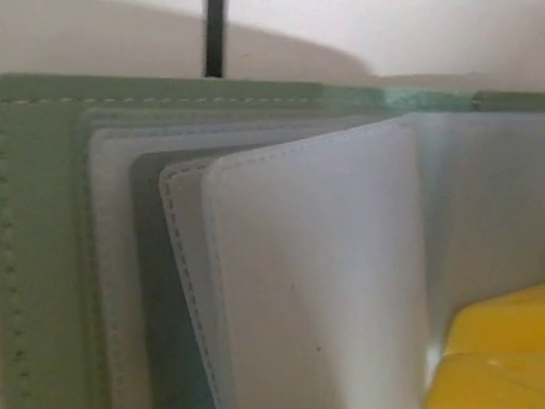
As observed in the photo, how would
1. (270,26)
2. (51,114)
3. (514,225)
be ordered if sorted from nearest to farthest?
(51,114)
(270,26)
(514,225)

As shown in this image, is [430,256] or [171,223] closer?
[171,223]

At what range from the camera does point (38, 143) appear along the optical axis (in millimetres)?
84

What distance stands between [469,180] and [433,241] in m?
0.02

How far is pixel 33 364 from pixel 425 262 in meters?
0.08

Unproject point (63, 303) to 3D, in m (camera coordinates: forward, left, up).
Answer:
(0.088, 0.031, -0.015)

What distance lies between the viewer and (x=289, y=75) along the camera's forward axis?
10.9 centimetres

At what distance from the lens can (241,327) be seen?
0.288 ft

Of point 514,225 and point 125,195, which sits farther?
point 514,225

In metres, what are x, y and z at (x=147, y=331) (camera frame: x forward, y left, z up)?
(0.092, 0.020, -0.020)

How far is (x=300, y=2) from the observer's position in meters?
0.11

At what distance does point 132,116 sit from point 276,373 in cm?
4.5

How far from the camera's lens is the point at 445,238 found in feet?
0.41

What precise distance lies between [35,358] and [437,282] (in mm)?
81

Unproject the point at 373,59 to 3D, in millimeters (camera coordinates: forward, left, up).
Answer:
(120, -20, 29)

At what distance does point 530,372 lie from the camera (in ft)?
0.31

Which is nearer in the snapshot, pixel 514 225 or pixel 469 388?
pixel 469 388

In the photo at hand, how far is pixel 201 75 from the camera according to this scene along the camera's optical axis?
100 mm

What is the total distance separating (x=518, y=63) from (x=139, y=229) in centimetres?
10.5

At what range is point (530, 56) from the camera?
14.8cm

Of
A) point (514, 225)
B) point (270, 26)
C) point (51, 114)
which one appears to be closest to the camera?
point (51, 114)

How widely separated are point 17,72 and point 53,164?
1.3 cm

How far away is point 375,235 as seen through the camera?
10.8cm
